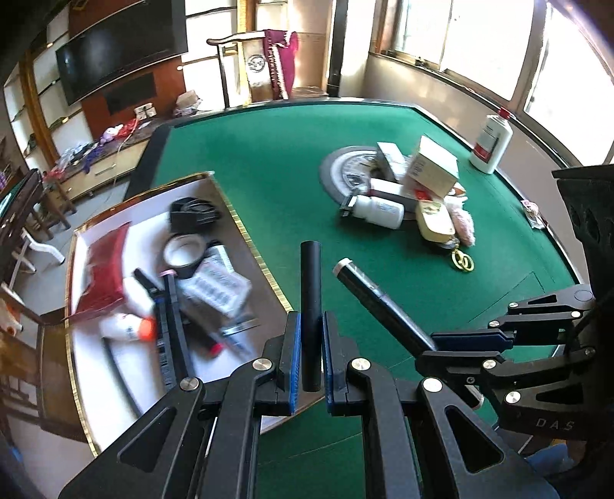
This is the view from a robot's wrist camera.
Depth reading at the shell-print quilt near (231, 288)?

Not found.

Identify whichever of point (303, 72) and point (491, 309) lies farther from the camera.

Point (303, 72).

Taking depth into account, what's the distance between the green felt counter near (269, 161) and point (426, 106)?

154.1 centimeters.

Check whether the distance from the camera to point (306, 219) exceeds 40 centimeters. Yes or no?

No.

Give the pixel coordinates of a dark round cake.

Can't see any dark round cake.

